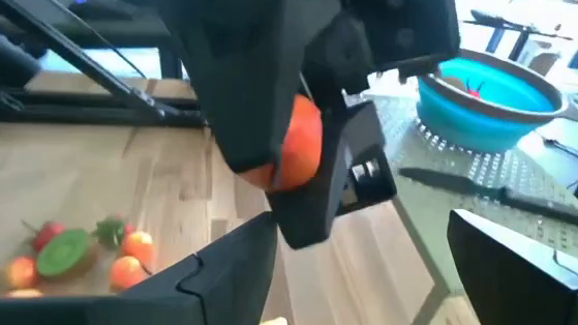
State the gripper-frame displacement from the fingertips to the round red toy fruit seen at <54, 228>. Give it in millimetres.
316 millimeters left; 134 millimeters down; 212 millimeters forward
